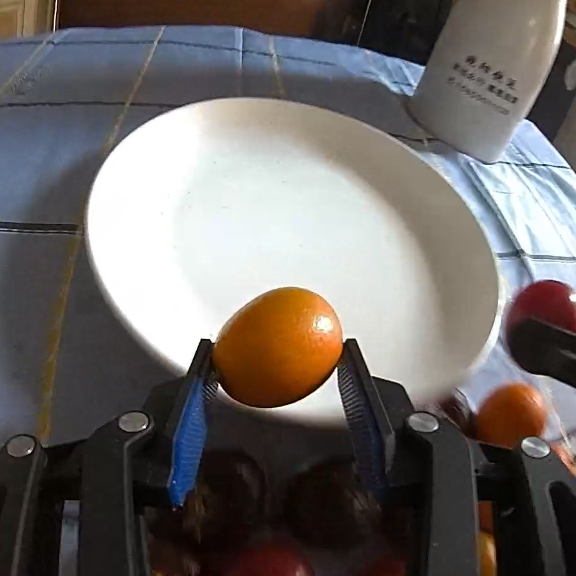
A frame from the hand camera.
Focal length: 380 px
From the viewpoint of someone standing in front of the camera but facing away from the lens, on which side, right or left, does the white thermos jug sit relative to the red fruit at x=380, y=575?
right
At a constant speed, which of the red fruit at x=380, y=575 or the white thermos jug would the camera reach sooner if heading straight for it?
the red fruit
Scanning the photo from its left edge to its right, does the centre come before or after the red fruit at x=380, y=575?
before
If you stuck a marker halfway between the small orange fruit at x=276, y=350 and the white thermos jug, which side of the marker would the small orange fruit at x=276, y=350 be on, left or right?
left
